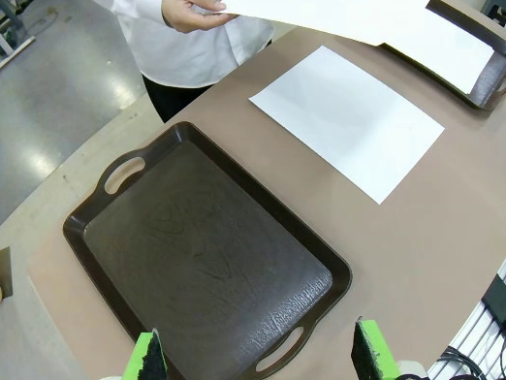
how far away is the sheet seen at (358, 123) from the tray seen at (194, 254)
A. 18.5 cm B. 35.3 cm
B

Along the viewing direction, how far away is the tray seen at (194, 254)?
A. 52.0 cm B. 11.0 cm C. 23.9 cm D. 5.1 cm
A

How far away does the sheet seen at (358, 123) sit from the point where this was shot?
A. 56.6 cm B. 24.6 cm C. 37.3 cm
A

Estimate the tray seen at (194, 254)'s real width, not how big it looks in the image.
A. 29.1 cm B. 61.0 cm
A

